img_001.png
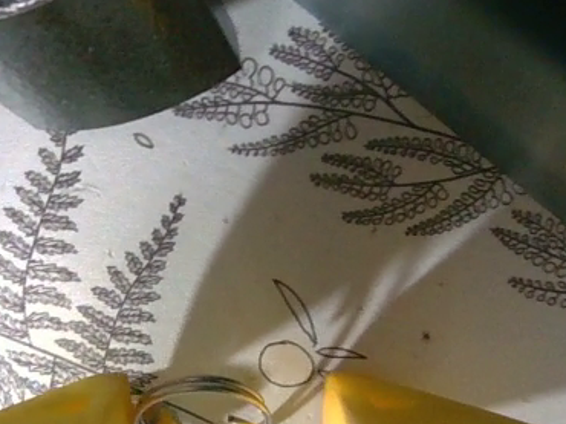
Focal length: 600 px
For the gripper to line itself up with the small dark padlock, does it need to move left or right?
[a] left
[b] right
[a] left

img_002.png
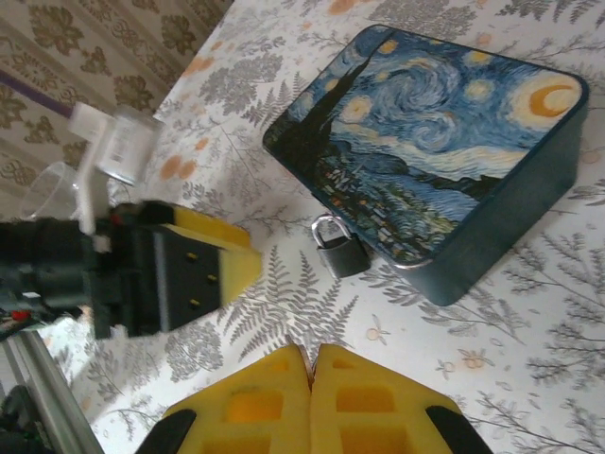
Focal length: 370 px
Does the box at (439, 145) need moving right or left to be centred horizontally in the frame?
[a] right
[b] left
[b] left

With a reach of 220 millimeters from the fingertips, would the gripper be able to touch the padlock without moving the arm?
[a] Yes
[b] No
[a] Yes

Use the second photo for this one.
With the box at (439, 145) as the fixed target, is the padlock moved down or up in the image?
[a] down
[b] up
[b] up

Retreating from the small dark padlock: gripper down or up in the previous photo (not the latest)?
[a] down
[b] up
[a] down

